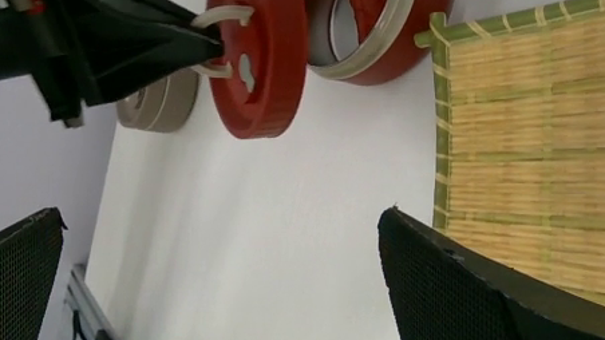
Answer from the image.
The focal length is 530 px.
Operator: How far is the red lid at (258, 101) in front of your fingers, counting only the direction they point?
A: 6.4 cm
B: 8.9 cm
C: 12.6 cm
D: 4.5 cm
Robot: C
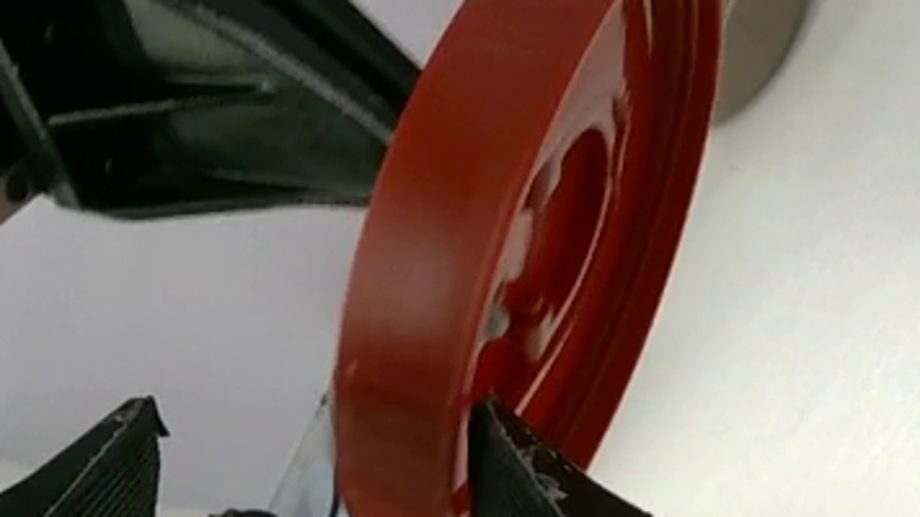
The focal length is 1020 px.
Operator: How far is the red lid at (567, 215) in front of your fingers, counting only the direction they point?
A: 12.2 cm
B: 5.6 cm
Robot: B
